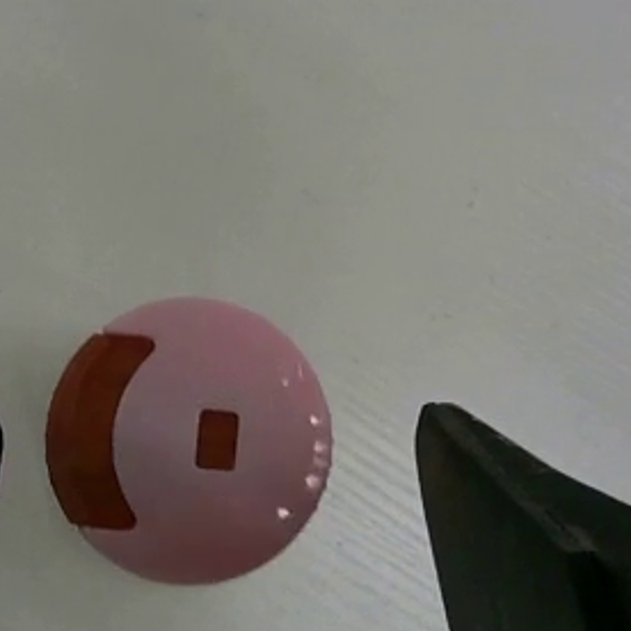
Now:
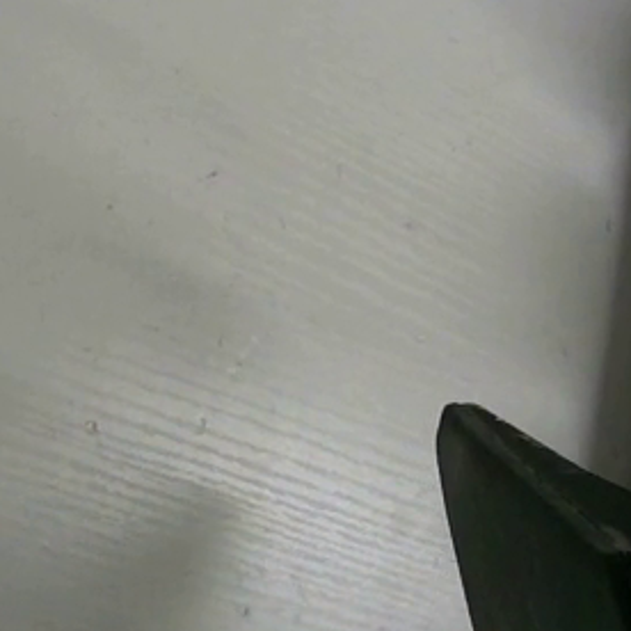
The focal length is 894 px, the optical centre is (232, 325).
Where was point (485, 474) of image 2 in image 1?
on the gripper
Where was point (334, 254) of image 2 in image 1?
out of view
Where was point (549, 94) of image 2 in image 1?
out of view
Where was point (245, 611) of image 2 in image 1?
out of view
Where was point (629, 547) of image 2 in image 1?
on the gripper
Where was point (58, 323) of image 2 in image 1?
out of view
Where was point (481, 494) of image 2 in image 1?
on the gripper
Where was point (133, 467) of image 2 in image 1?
out of view
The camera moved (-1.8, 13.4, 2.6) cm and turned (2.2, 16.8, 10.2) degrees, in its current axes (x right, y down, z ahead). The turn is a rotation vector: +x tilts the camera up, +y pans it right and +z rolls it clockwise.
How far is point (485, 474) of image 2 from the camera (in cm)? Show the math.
Same point in image 1: it moves with the camera, so can't triangulate
Depth ≈ 12.0 cm
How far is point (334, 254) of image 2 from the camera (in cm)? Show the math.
Same point in image 1: out of view, so can't triangulate
Depth ≈ 22.2 cm
